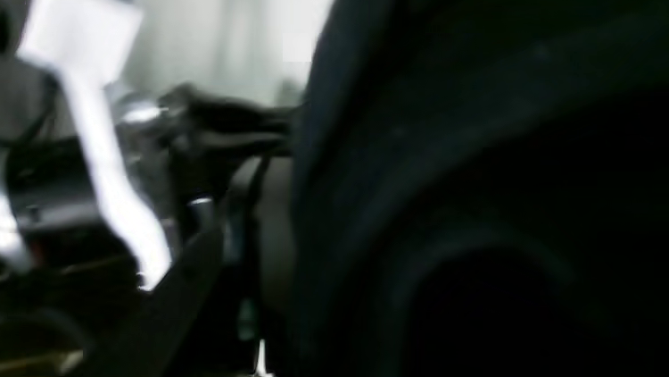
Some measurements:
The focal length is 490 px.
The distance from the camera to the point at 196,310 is 7.3 centimeters.
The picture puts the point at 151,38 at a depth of 41.8 centimeters.
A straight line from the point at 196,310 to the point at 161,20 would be 38.2 centimeters long.
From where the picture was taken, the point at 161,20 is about 40.3 centimeters away.
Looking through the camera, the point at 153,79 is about 41.9 centimeters away.
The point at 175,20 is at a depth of 38.8 centimeters.
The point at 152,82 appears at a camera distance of 42.2 centimeters.
